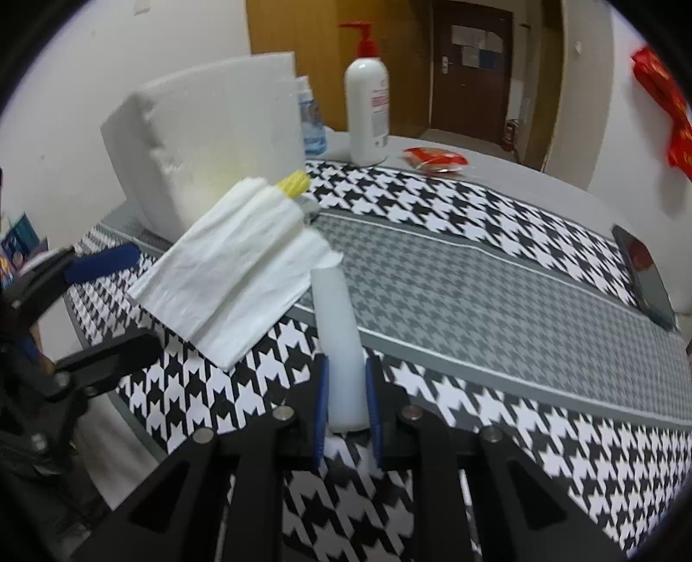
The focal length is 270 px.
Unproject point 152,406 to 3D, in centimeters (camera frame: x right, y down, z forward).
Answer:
(-12.3, 7.1, 12.4)

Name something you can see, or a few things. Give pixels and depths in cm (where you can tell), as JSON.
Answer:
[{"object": "red packet", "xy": [437, 158], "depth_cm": 27.6}, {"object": "dark phone", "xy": [645, 277]}, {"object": "blue-labelled bottle", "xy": [312, 121], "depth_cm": 32.7}, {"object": "white plastic tube", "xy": [340, 337], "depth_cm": 14.0}, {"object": "folded white tissue", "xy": [234, 268], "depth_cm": 14.5}, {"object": "white foam block", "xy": [208, 143], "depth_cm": 16.7}]

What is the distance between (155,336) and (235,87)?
20.7 cm

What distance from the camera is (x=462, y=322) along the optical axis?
6.03 inches

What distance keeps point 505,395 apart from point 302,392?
109mm

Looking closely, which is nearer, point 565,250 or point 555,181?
point 565,250

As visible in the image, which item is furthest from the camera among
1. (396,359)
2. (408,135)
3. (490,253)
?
(408,135)

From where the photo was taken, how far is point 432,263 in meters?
0.190

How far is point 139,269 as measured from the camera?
216 millimetres

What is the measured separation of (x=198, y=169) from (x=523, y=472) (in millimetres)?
255

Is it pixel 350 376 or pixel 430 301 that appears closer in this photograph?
pixel 350 376

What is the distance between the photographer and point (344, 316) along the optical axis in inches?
5.92

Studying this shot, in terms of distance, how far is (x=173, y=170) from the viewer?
15.2 centimetres

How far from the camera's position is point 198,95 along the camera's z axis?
13.5 centimetres

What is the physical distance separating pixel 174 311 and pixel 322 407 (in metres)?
0.107

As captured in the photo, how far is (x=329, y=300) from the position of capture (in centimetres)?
15.9

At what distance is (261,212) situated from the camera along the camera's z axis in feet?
0.516

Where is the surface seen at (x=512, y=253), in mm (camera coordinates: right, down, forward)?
(142, -34, 193)
